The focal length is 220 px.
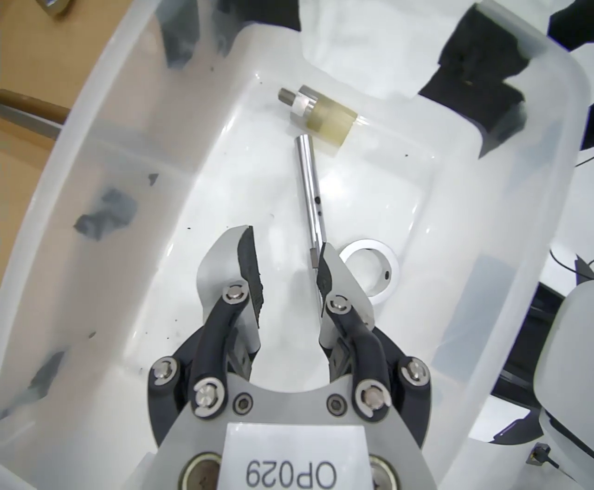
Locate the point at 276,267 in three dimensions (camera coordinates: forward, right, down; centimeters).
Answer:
(17.3, -1.0, 1.4)

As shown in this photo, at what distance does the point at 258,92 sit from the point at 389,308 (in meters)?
0.201

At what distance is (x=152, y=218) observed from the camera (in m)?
0.153

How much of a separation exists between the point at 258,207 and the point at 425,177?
0.451ft

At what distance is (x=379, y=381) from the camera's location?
0.205 feet

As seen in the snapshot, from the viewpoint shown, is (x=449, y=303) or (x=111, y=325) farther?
(x=449, y=303)

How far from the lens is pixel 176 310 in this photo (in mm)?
170

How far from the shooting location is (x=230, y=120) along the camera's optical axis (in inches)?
6.76

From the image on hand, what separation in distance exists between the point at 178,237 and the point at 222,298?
0.346 feet

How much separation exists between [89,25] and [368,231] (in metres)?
0.304

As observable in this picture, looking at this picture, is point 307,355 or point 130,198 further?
point 307,355

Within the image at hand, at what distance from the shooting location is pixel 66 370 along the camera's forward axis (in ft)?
0.416

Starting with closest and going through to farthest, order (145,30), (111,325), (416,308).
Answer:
(145,30) → (111,325) → (416,308)

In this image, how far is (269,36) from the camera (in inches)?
6.73

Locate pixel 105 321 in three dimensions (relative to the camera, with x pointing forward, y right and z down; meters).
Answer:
(0.147, -0.126, 0.049)

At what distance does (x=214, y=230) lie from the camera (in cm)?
17.1

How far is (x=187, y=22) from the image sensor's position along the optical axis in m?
0.104

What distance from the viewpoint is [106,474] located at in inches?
6.55

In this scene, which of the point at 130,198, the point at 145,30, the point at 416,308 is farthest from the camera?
the point at 416,308

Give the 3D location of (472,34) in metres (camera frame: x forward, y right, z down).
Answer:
(0.091, 0.086, -0.101)

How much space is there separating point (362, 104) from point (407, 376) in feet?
0.628

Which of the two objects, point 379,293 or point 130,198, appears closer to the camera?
point 130,198

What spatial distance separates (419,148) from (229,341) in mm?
200
